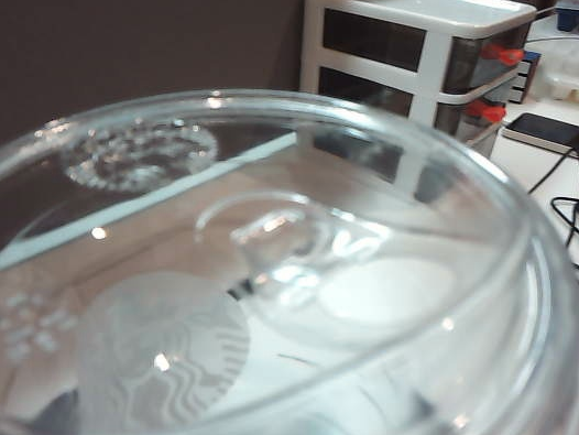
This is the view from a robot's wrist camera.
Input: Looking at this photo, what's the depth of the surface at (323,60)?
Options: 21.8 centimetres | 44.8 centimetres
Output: 44.8 centimetres
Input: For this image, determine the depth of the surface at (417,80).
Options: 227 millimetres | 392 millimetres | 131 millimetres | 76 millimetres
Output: 392 millimetres
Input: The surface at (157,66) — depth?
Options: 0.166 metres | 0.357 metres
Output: 0.357 metres
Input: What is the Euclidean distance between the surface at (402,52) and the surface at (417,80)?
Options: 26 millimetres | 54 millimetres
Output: 26 millimetres
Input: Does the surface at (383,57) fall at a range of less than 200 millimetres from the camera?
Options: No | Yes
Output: No
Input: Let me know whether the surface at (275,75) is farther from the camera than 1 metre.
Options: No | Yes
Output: No
